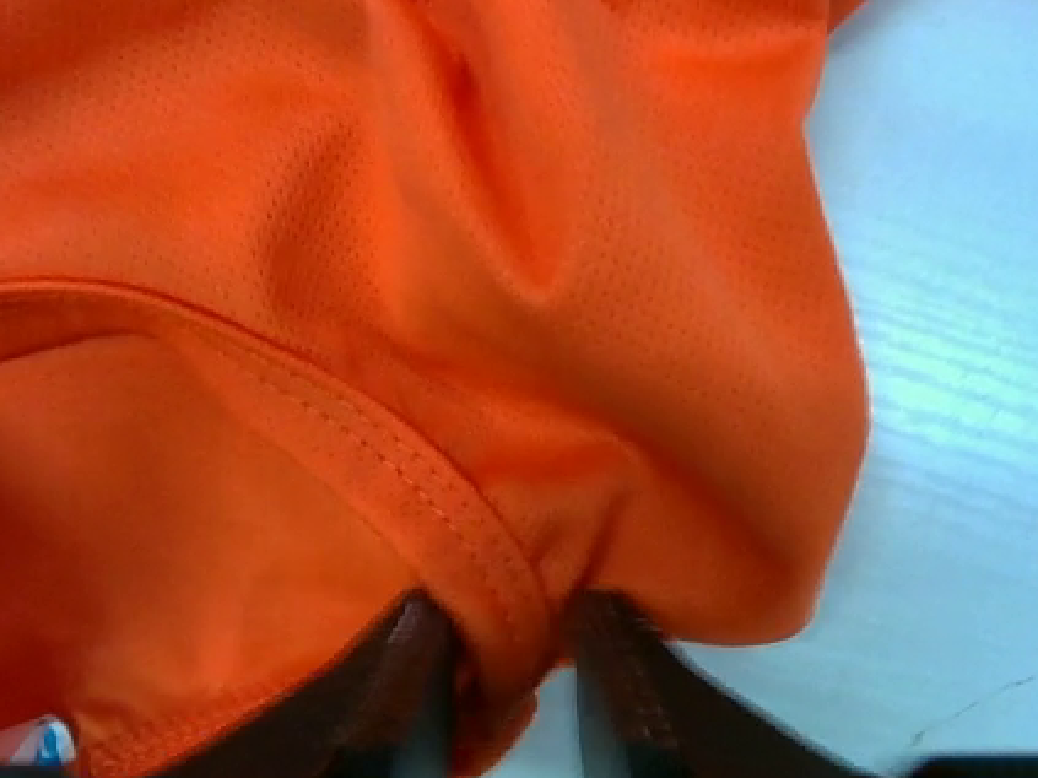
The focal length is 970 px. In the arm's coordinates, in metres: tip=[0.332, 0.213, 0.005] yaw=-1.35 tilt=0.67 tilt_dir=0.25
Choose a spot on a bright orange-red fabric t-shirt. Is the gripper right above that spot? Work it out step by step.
Bright orange-red fabric t-shirt: pixel (472, 236)
Spot straight below the gripper: (512, 612)
Error right in the image ≈ -0.004 m
Error up in the image ≈ 0.055 m
Image right, in the arm's axes = (cos(yaw), sin(yaw)) = (cos(-1.35), sin(-1.35)) = (0.219, -0.976)
Image up, in the arm's axes = (-sin(yaw), cos(yaw)) = (0.976, 0.219)
Move = error right × image right + error up × image up = -0.004 × (0.219, -0.976) + 0.055 × (0.976, 0.219) = (0.053, 0.016) m
Goal = tip + move = (0.332, 0.213) + (0.053, 0.016) = (0.385, 0.229) m
Length of the move = √(0.053² + 0.016²) = 0.055 m
Lined up (within 0.02 m)? 0.055 ≥ 0.02, so no
